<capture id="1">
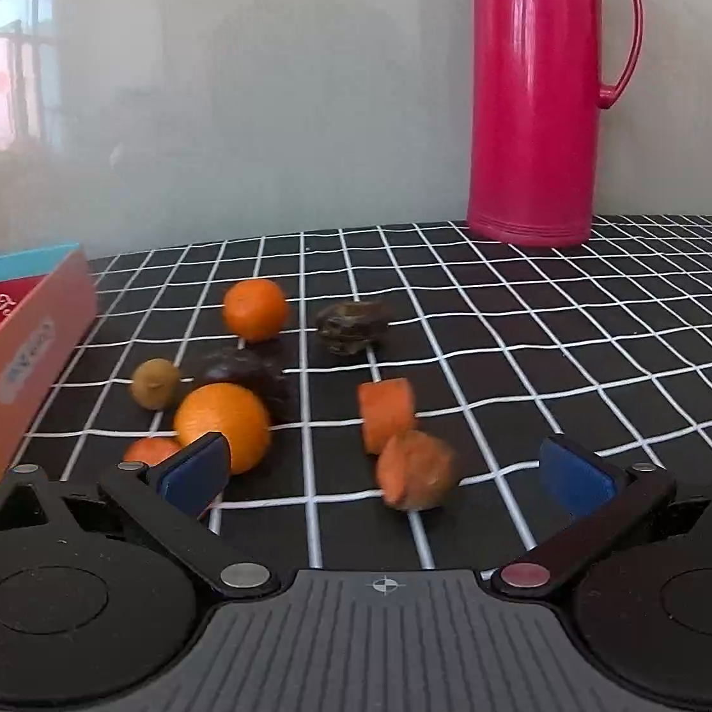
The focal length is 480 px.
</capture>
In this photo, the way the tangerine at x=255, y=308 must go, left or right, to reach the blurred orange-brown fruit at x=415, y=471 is right.
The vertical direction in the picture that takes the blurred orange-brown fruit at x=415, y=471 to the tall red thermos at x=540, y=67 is up.
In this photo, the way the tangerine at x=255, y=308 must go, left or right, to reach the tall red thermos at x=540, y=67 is right.
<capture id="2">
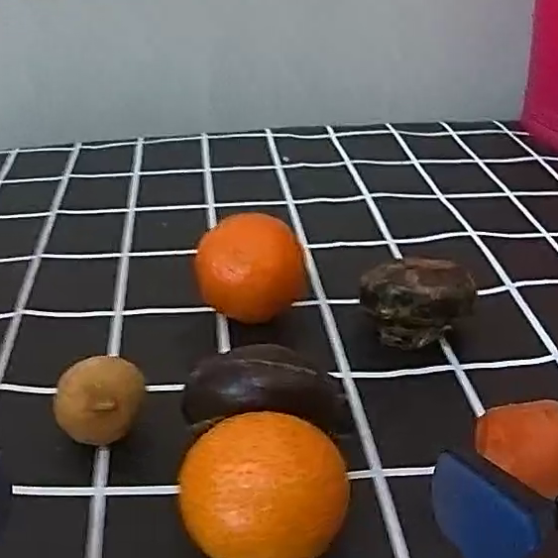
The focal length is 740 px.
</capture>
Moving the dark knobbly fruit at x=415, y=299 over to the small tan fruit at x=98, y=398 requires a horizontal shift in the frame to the left.
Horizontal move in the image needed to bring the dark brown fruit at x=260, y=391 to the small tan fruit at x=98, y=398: left.
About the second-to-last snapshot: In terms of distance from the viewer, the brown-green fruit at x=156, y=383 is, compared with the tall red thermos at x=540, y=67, closer.
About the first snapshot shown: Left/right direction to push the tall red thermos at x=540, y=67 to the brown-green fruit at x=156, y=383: left.
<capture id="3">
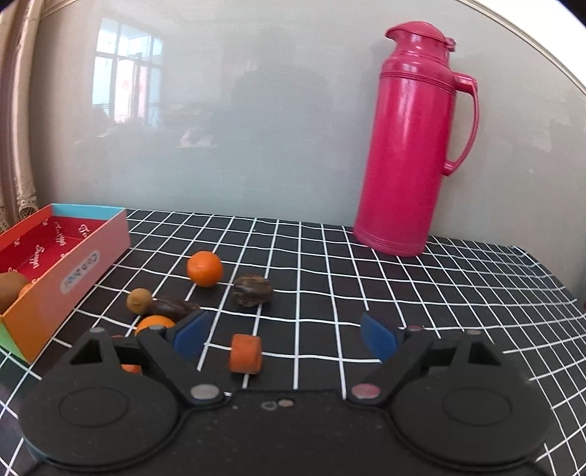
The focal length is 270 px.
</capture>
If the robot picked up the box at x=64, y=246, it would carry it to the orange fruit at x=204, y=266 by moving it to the right in the frame.
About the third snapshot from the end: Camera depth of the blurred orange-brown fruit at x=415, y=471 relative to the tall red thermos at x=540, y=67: closer.
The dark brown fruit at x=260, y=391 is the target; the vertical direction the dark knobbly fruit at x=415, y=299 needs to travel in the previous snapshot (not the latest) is down.
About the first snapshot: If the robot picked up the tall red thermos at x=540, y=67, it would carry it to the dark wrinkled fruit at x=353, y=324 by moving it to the left in the frame.
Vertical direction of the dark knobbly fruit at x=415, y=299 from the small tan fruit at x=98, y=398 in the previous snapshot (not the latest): up
